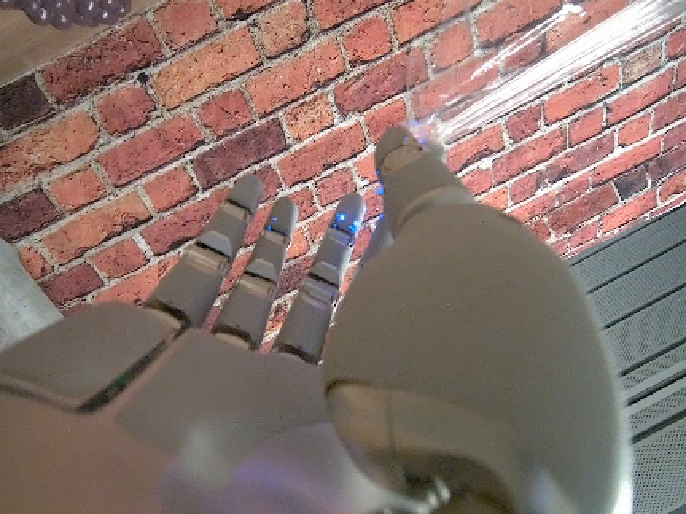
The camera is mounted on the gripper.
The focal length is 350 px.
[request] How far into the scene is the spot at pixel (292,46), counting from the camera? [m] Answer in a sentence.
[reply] The camera sees the spot at pixel (292,46) at a depth of 0.623 m.
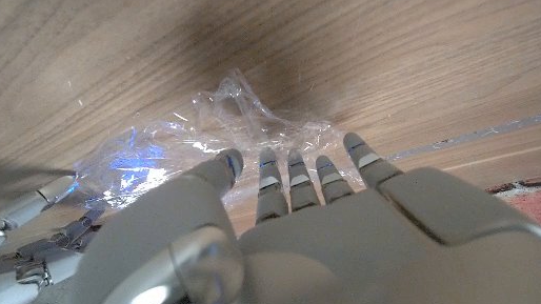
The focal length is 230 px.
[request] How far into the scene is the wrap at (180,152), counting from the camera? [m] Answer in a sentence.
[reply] The camera sees the wrap at (180,152) at a depth of 0.218 m.
